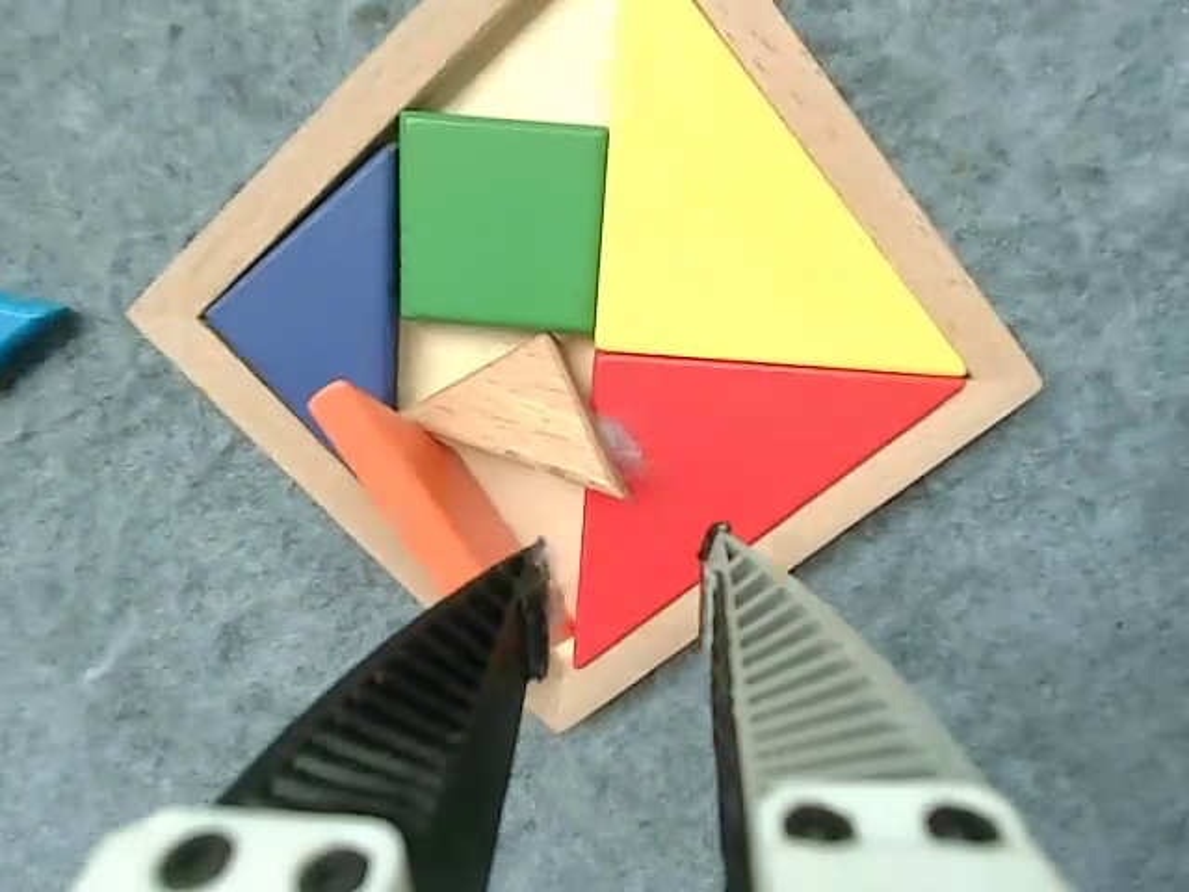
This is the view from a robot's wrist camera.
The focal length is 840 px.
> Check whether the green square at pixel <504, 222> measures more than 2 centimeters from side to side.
Yep
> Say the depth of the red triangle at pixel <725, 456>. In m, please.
Roughly 0.160 meters
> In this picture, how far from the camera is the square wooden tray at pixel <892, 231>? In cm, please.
Roughly 14.7 centimeters
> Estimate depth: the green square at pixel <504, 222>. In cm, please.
Roughly 14.7 centimeters
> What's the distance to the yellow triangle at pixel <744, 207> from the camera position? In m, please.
Roughly 0.146 meters
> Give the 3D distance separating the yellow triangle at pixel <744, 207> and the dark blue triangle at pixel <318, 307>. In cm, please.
Roughly 7.8 centimeters
